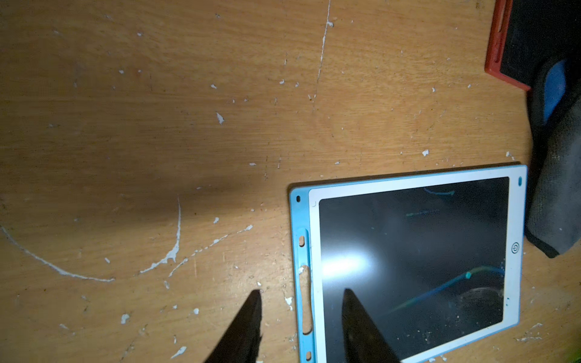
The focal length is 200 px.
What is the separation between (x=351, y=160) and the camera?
0.591 ft

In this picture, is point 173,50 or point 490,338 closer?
point 173,50

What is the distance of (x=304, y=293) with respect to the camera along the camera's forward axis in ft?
0.584

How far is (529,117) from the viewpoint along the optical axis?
0.237m

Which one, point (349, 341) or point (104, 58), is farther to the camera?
point (104, 58)

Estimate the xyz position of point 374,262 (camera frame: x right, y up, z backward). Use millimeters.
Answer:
(74, -70, -193)

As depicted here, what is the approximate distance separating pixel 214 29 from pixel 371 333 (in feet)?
0.603

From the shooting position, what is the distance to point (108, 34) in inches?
5.01

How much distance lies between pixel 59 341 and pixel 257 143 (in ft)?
0.593

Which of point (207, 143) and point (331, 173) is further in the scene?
point (331, 173)

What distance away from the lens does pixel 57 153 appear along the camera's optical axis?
126 mm

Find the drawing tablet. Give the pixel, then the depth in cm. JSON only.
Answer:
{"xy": [408, 267], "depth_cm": 20.4}

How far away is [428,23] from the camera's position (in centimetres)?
19.0

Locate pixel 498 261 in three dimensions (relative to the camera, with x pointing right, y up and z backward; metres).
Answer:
(0.239, -0.087, -0.240)

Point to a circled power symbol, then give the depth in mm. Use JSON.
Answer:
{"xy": [514, 247], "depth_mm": 247}

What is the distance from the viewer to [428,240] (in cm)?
20.8

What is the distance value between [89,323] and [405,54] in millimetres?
316

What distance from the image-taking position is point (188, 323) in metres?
0.155

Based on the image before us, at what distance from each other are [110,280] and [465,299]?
337 millimetres
